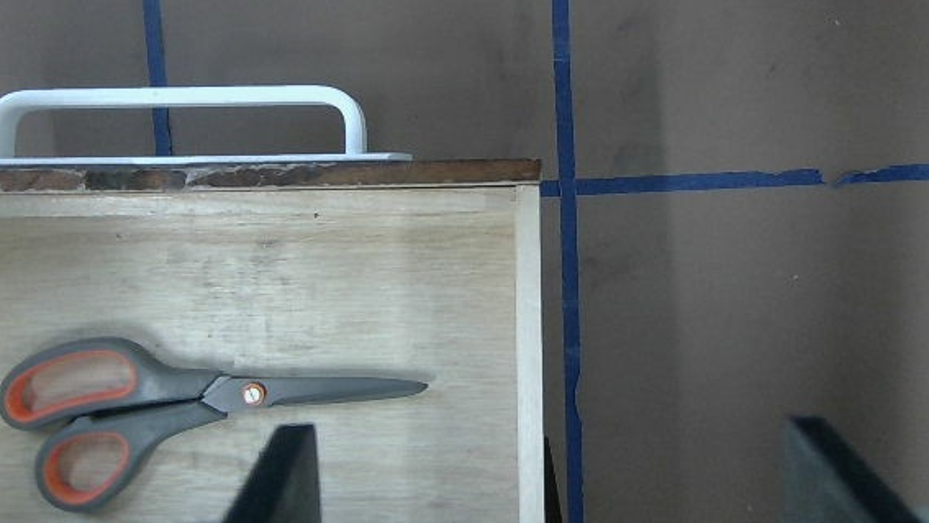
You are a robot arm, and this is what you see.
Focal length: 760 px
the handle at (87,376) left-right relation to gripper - Left.
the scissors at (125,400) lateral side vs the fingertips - Left.
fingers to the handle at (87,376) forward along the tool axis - 194 mm.
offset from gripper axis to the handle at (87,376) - 202 mm to the left; 64 mm down.
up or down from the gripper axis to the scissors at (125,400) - Down.
